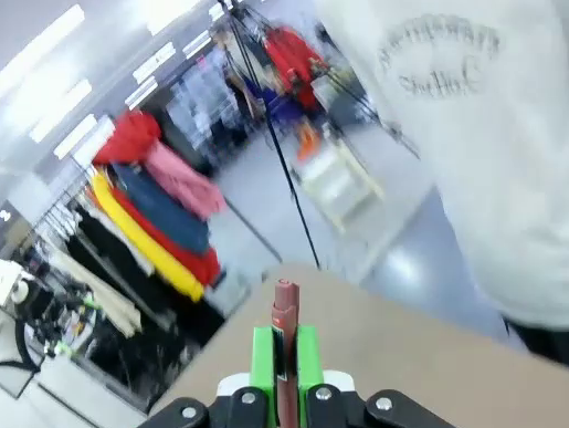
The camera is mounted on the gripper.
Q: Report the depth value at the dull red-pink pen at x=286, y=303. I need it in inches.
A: 6 inches
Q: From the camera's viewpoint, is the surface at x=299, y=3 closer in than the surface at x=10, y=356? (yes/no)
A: no
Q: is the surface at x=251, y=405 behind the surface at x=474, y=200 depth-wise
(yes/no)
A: no
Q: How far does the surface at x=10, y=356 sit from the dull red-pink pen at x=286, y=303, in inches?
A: 34 inches
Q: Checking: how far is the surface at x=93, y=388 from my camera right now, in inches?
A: 73 inches
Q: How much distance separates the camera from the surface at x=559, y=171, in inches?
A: 16 inches
